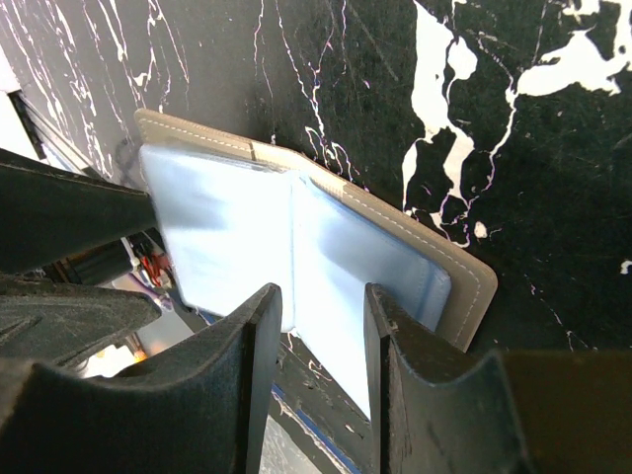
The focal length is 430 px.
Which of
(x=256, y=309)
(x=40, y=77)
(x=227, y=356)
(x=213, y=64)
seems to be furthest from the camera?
(x=40, y=77)

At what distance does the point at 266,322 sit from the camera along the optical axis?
0.399 ft

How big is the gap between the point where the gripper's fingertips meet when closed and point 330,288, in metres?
0.022

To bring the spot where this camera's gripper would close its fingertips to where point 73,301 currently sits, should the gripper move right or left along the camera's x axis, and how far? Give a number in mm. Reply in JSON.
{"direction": "left", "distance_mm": 78}

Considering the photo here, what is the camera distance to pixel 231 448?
0.085 meters

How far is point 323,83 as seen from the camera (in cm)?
13.3

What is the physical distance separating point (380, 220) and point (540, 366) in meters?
0.106

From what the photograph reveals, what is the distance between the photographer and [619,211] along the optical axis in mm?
84

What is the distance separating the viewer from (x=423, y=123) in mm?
112

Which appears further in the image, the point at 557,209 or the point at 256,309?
the point at 256,309

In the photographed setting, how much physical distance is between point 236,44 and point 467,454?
0.155 m

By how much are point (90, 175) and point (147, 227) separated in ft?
0.997

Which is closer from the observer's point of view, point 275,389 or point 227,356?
point 227,356

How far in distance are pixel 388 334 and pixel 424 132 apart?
0.054 metres

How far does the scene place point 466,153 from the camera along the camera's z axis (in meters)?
0.105

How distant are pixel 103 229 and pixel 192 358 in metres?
0.138

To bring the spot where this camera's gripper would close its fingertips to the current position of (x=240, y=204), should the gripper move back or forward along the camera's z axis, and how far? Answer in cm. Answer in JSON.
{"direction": "forward", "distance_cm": 2.4}

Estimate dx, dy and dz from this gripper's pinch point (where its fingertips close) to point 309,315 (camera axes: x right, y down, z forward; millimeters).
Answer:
(-4, 16, 44)

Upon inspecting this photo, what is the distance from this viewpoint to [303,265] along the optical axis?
0.179 metres

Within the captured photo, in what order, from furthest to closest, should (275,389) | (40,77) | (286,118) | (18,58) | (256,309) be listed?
(18,58)
(40,77)
(275,389)
(286,118)
(256,309)

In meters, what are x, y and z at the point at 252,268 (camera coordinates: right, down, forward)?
(-0.028, 0.014, 0.194)

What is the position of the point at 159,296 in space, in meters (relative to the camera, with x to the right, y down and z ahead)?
(-0.164, 0.063, 0.459)

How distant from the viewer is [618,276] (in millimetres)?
89

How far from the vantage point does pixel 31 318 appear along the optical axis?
13.8 centimetres

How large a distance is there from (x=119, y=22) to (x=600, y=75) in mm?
232

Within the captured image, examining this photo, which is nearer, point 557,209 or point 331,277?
point 557,209

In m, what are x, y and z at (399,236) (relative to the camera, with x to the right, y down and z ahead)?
(0.026, 0.000, 0.133)
